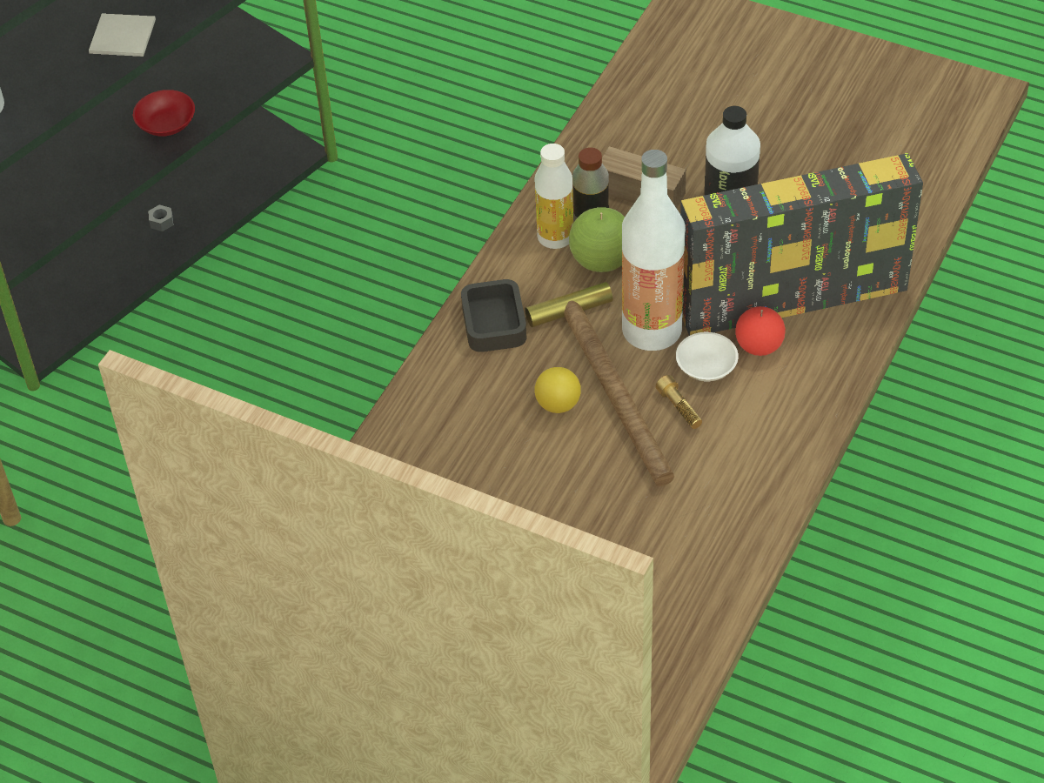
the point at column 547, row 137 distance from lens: 3.90 m
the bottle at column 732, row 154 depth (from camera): 2.82 m
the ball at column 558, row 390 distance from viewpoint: 2.69 m
